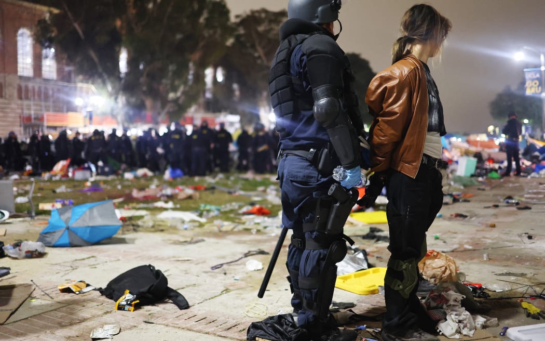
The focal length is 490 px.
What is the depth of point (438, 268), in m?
3.93
